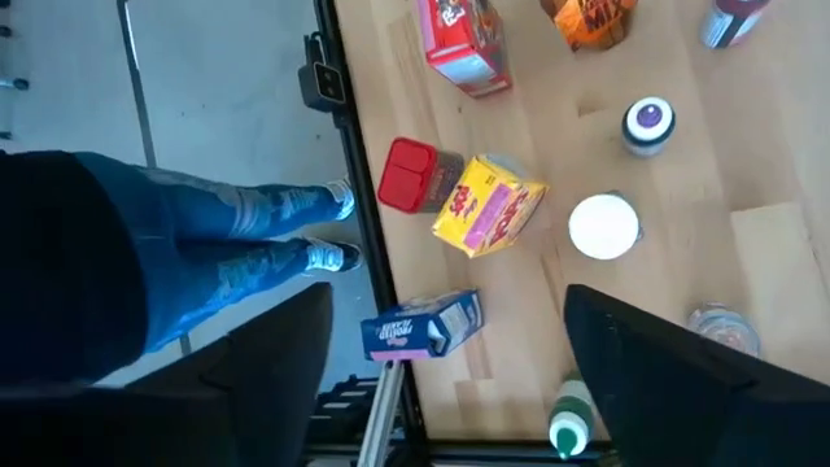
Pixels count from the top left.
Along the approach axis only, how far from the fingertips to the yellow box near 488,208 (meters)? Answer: 0.201 m
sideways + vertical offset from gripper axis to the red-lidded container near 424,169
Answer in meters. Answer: Left 0.001 m; down 0.026 m
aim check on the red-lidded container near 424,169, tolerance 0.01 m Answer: No
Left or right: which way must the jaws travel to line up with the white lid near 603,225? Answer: Right
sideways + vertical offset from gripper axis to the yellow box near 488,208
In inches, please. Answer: Right 1.7 in; down 1.5 in
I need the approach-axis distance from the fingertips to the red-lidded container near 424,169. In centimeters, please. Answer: 28.0 cm
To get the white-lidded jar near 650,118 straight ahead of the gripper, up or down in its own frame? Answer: Up
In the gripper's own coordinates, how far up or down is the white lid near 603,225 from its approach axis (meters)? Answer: Down 0.043 m
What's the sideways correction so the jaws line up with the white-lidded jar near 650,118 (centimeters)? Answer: Right 15.0 cm
